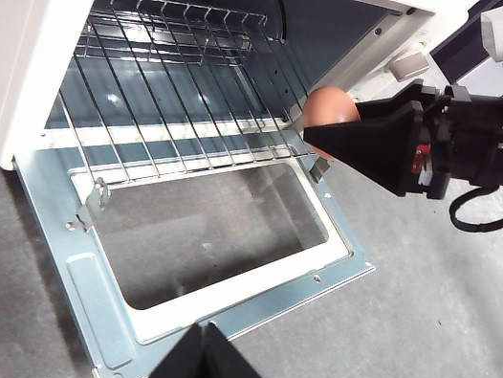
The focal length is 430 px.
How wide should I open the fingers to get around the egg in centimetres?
3.8 centimetres
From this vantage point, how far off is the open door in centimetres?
26.1 centimetres
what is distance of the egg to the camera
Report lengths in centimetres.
33.5 centimetres
